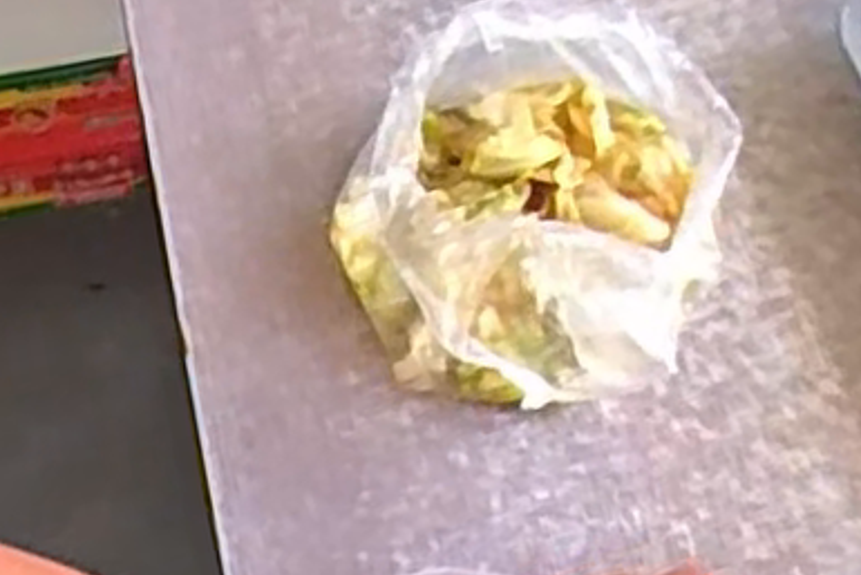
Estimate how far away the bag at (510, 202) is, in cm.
57.1
